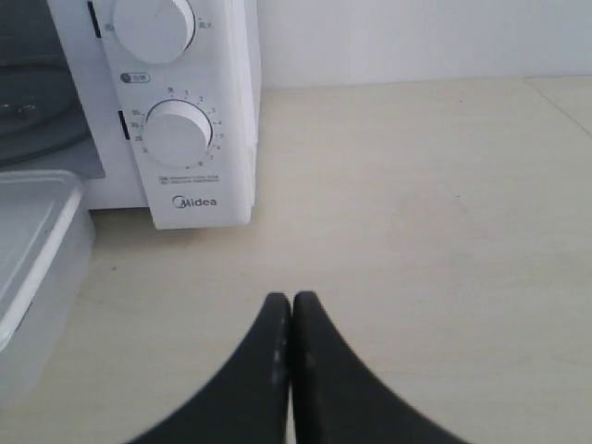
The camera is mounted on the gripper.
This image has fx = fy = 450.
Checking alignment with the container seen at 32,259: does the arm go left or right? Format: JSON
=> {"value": "left"}
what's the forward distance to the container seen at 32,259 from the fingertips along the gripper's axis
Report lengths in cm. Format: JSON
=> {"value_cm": 16.3}
